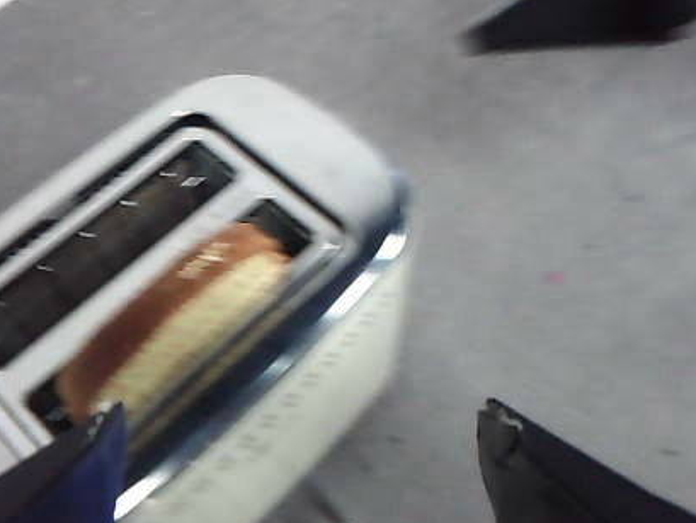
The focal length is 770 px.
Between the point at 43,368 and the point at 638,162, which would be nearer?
the point at 43,368

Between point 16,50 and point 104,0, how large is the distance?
9.1cm

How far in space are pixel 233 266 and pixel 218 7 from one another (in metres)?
0.458

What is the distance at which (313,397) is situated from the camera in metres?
0.377

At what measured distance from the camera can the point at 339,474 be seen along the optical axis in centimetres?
47.9

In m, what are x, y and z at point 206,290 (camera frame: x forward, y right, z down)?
(0.289, -0.053, 0.011)

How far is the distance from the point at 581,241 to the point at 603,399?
118mm

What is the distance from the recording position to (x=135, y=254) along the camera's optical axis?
402mm

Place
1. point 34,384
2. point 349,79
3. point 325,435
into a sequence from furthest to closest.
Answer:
point 349,79, point 325,435, point 34,384

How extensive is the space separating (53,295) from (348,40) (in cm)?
38.4

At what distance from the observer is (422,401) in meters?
0.502

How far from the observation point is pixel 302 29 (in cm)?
67.2

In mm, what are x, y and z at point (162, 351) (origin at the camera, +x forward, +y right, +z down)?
(291, -71, 35)

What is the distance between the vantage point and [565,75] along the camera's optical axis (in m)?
0.638

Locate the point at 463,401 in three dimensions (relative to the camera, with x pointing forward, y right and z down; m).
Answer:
(0.502, 0.074, 0.090)

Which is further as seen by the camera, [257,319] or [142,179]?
[142,179]

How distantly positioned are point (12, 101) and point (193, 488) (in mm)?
440

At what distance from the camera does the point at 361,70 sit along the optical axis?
647mm

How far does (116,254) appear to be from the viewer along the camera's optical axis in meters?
0.392

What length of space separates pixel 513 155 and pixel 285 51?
0.699 feet

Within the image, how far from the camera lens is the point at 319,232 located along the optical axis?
0.357 meters

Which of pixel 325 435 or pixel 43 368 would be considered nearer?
pixel 43 368

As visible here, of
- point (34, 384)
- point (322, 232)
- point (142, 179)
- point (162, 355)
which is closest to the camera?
point (162, 355)
